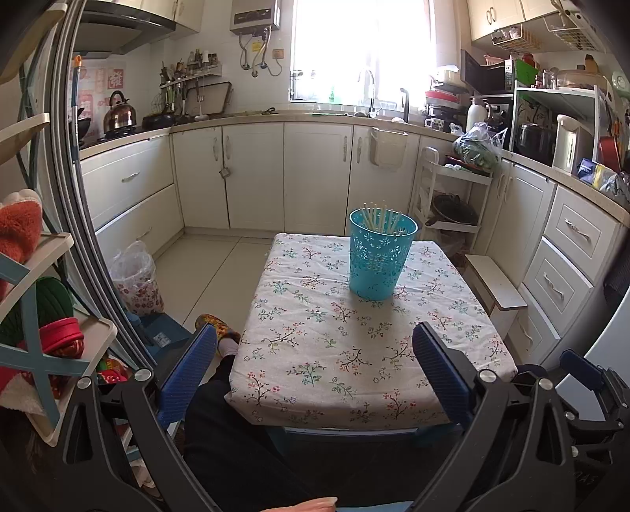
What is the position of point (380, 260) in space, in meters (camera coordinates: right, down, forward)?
(0.121, 0.008, 0.430)

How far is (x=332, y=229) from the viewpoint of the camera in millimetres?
1473

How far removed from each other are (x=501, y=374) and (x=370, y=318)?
11.18 inches

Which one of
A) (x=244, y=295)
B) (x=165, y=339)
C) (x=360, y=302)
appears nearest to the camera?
(x=360, y=302)

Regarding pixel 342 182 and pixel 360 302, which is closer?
pixel 360 302

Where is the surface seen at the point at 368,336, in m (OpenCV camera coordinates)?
(0.098, 0.143, 0.406)

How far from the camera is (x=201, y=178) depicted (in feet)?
4.43

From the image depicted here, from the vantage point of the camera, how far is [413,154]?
3.853ft

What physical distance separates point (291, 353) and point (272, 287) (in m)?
0.17

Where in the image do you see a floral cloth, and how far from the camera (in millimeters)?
(315, 355), 367 millimeters

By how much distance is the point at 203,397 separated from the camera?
0.999 ft

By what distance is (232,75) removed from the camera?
1.41 meters

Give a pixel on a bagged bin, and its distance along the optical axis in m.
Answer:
[135,280], 0.779 m

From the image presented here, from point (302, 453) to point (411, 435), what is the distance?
1.106ft

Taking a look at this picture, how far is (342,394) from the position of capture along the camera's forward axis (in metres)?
0.30

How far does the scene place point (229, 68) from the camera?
1373 mm

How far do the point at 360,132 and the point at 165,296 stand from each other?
131.5 cm

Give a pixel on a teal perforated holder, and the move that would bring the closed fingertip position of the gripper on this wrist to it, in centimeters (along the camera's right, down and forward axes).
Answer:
(381, 256), offset (12.3, -3.3, 29.5)

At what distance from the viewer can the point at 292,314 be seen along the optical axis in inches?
17.57

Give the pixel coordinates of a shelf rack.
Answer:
(35,314)

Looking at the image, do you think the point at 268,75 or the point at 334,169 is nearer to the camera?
the point at 334,169
